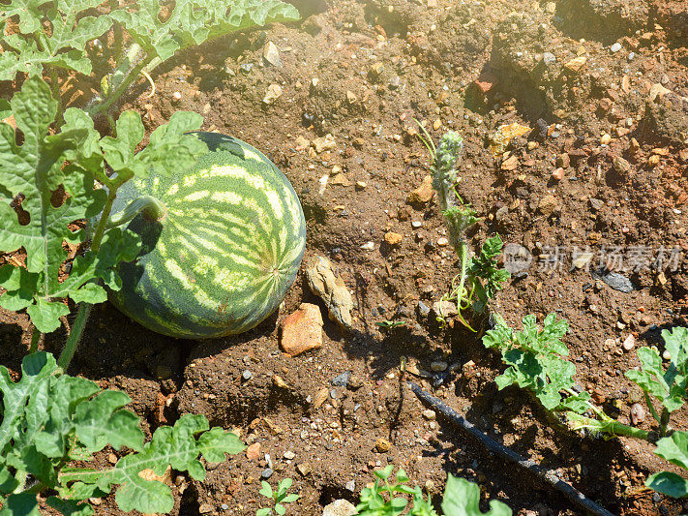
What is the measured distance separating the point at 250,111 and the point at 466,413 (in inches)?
81.8

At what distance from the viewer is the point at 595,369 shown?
2.85m

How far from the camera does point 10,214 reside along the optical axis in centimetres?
212

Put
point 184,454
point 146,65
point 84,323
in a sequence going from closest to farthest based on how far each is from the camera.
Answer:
point 184,454
point 84,323
point 146,65

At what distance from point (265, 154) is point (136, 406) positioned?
5.16 ft

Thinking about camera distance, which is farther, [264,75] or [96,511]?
[264,75]

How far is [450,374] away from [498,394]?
281 mm

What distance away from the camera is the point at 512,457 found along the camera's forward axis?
8.93 feet

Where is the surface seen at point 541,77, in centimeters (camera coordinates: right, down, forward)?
(111, -101, 329)

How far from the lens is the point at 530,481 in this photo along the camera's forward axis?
2.73 metres

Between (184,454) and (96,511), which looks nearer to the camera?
(184,454)

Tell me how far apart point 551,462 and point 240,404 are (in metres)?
1.53

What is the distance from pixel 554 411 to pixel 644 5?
7.72 feet

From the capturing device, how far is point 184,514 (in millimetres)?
2868

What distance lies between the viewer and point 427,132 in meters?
3.45

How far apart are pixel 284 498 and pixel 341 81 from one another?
2.31 meters

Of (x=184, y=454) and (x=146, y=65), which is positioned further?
(x=146, y=65)

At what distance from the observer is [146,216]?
2.59m

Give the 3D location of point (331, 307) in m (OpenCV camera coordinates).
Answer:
(-0.07, 0.27, 3.14)

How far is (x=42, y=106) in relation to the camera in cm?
209

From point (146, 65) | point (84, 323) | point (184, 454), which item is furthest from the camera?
point (146, 65)

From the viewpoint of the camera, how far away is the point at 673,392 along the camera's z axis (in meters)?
2.32

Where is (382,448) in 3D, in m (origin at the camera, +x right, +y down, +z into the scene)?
(0.19, 0.95, 2.90)
